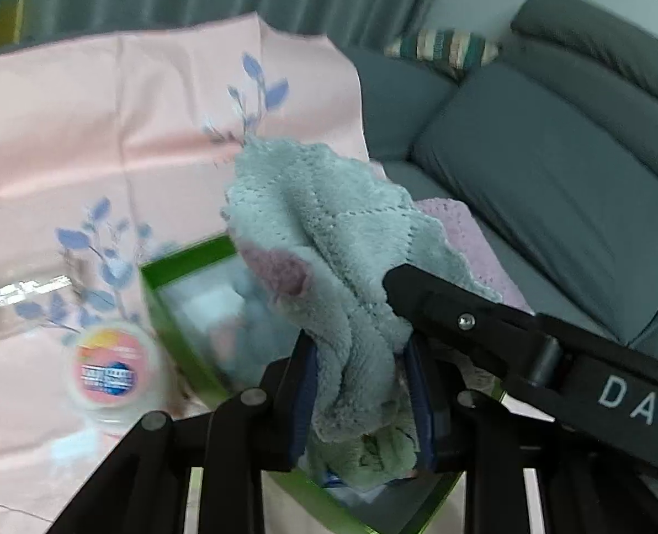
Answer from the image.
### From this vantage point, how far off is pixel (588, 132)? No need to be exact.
0.54 m

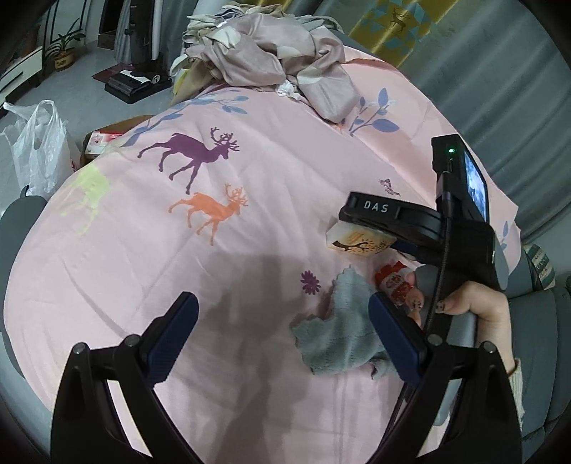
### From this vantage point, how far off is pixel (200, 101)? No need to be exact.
0.28 m

